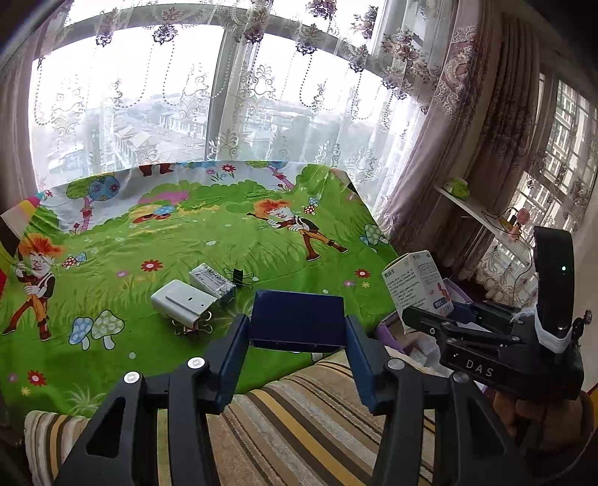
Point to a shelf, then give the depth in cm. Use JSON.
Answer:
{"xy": [478, 213], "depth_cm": 87.7}

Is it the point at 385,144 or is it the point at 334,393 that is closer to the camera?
the point at 334,393

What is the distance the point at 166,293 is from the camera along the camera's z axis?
0.923 feet

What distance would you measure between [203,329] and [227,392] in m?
0.241

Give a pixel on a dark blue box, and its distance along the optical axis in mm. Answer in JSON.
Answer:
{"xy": [297, 317], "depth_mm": 113}

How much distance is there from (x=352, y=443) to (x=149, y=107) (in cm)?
79.4

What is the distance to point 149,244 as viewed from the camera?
15.22 inches

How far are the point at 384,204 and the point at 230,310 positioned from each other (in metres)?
1.131

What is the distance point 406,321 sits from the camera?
0.187 meters

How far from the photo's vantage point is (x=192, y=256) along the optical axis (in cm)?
39.1

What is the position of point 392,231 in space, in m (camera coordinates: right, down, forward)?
(0.536, -0.146, 1.179)

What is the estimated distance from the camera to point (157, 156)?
0.561 m

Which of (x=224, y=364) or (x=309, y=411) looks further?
(x=309, y=411)

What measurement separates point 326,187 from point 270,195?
0.522 ft

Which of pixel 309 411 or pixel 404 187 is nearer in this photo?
pixel 309 411

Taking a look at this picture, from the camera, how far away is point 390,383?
0.069 metres

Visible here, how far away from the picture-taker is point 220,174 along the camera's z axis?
0.645 metres

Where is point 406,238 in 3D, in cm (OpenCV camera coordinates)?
(66.4, -11.9, 126.0)

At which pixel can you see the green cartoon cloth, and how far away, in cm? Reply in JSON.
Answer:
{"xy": [186, 239], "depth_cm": 42.4}

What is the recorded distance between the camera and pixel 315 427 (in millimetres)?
152
